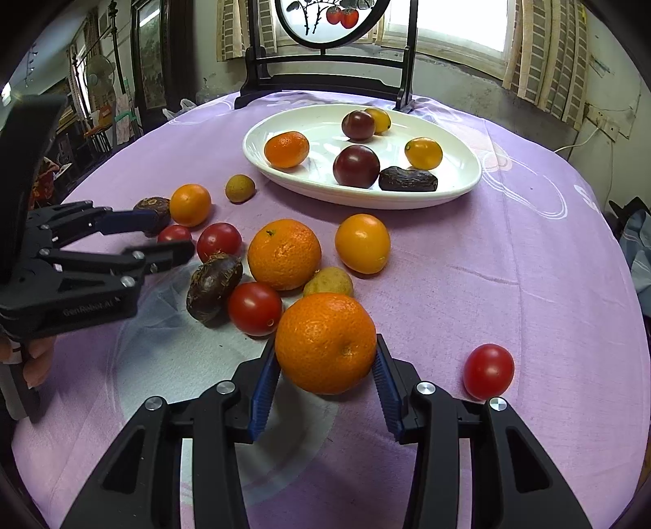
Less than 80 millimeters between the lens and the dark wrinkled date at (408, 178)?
No
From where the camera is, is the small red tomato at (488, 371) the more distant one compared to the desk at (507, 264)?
No
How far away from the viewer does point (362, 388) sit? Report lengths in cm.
11.9 centimeters
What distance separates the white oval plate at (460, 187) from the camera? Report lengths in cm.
16.7 centimeters
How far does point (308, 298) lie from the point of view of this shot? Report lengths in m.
0.108 meters
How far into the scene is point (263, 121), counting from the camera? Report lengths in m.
0.256 meters
